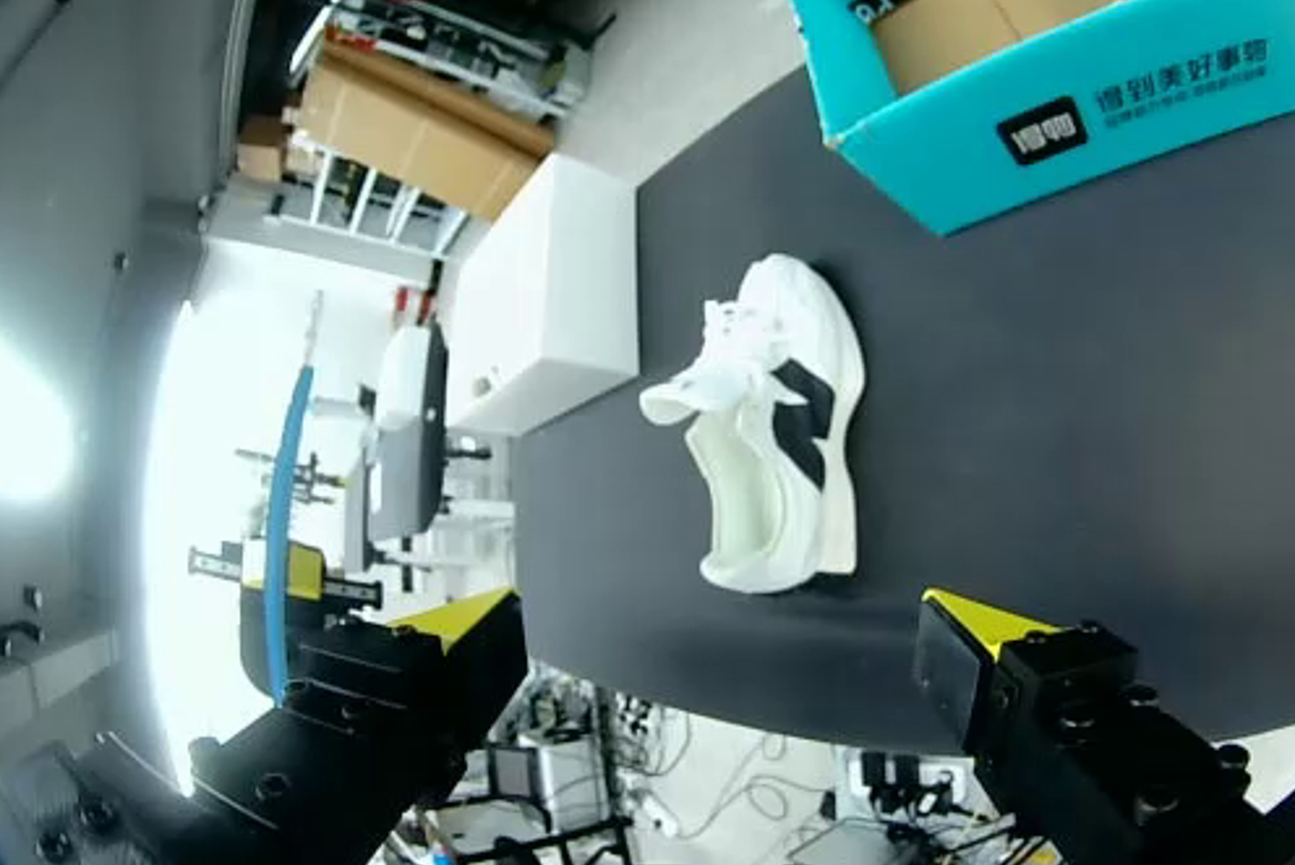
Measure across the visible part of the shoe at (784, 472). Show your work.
True size ~ 23.4 cm
Edge pixels: (723, 303), (821, 571)
Apparent size = sqrt((821 - 723)**2 + (571 - 303)**2) = 285 px
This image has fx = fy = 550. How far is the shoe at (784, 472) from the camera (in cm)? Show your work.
Distance = focal length * true size / apparent size = 550 * 23.4 / 285 = 45.2 cm
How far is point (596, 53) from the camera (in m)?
3.117
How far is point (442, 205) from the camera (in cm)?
469.2
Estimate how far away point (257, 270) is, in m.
3.576
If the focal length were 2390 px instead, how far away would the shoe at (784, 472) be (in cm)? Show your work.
Distance = focal length * true size / apparent size = 2390 * 23.4 / 285 = 196.2 cm
